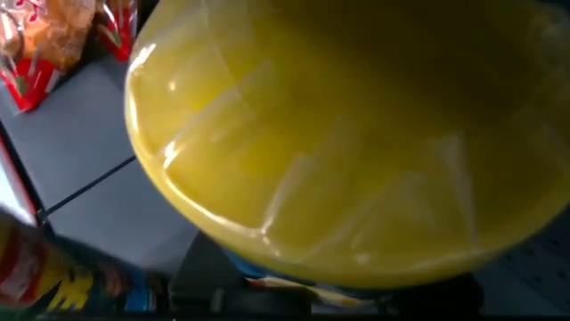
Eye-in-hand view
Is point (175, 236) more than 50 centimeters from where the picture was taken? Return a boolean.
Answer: false
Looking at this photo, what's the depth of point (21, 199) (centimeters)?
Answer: 30.5 centimeters
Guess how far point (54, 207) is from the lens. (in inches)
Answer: 11.8 inches
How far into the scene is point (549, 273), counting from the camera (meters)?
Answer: 0.228 meters
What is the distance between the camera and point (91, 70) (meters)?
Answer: 0.410 meters
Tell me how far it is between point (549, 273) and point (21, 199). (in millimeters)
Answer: 488 millimeters
